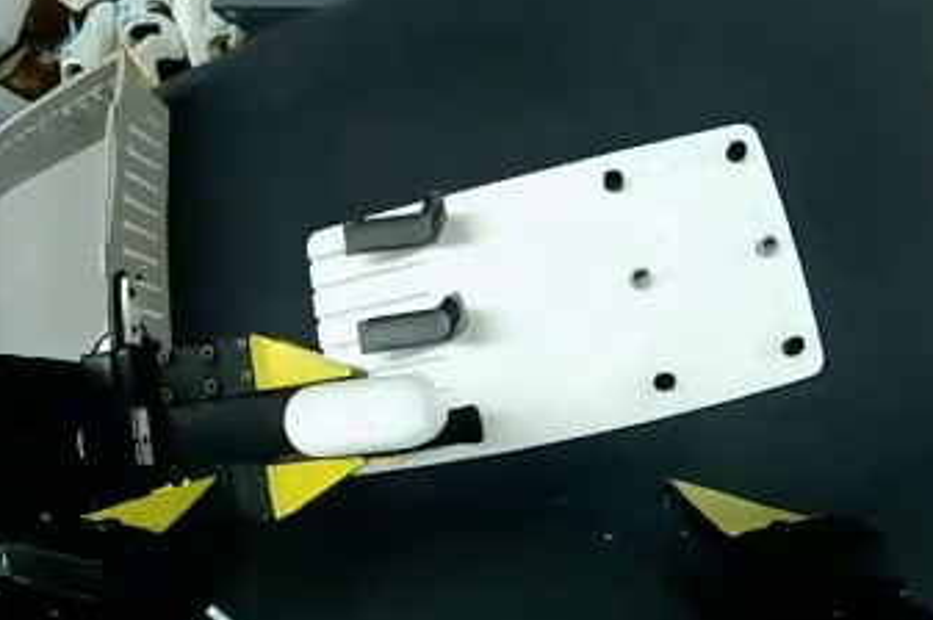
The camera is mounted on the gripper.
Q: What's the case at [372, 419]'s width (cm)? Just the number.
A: 2.3
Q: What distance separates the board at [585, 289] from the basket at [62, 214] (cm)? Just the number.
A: 48.0
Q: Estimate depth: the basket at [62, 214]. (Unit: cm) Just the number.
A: 47.6
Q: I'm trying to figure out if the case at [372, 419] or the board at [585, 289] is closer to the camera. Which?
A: case
